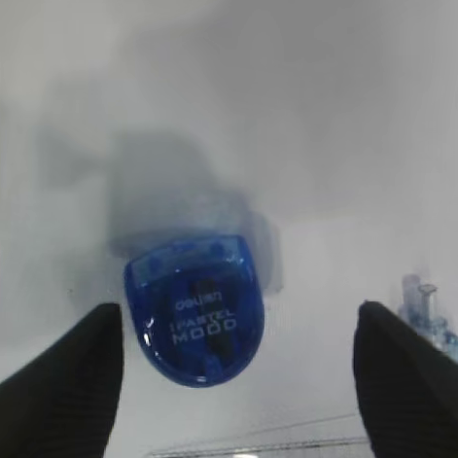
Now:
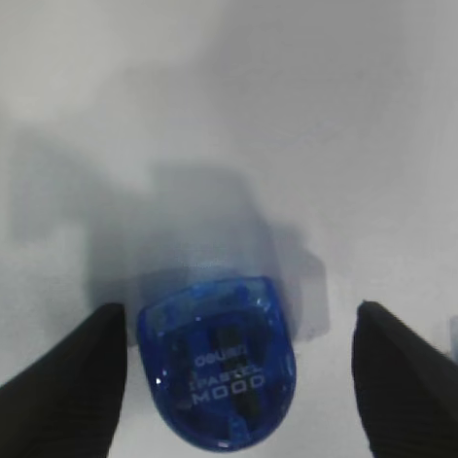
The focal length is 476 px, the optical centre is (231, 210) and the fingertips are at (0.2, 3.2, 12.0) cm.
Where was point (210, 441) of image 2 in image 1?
[189, 377]
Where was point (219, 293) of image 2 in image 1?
[197, 249]
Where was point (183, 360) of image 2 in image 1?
[164, 305]
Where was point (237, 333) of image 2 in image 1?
[213, 282]
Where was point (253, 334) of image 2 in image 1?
[227, 286]
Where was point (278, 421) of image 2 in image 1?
[248, 360]
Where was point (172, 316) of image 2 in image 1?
[155, 268]
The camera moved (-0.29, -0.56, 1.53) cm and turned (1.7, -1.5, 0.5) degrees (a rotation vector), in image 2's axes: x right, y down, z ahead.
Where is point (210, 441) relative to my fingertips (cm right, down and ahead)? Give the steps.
Same point in image 1: (189, 377)
Lens distortion: small
Without the rotation = (189, 377) rotated by (-1.7, 1.5, -0.5) degrees = (203, 393)
Parallax in y = 393 - 441 = -48 px
Pixels from centre = 393 - 210 = 183 px
Depth = (focal length × move down - pixels from centre × move ahead) / parallax = (476 × (-0.56) - 183 × 1.53) / (-48) = (-266.56 - 279.99) / (-48) = -546.55 / (-48) = 11.4 cm
Right of the camera = (x - centre x) × depth / focal length = (210 - 231) × 11.4 / 476 = -0.5 cm
Down from the camera = (y - centre y) × depth / focal length = (441 - 210) × 11.4 / 476 = 5.5 cm
Offset = (right, down, depth) - fingertips = (-0.5, 5.5, 11.4) - (0.2, 3.2, 12.0) = (-0.7, 2.3, -0.6) cm
Between the fingers? no
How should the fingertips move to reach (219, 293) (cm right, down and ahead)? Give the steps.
Same point in image 1: (197, 249)
Lens distortion: small
Without the rotation = (197, 249) rotated by (-1.7, 1.5, -0.5) degrees = (210, 263)
Parallax in y = 263 - 293 = -30 px
Pixels from centre = 263 - 210 = 53 px
Depth = (focal length × move down - pixels from centre × move ahead) / parallax = (476 × (-0.56) - 53 × 1.53) / (-30) = (-266.56 - 81.09) / (-30) = -347.65 / (-30) = 11.6 cm
Right of the camera = (x - centre x) × depth / focal length = (219 - 231) × 11.6 / 476 = -0.3 cm
Down from the camera = (y - centre y) × depth / focal length = (293 - 210) × 11.6 / 476 = 2.0 cm
Offset = (right, down, depth) - fingertips = (-0.3, 2.0, 11.6) - (0.2, 3.2, 12.0) = (-0.5, -1.2, -0.4) cm
Between the fingers? maybe
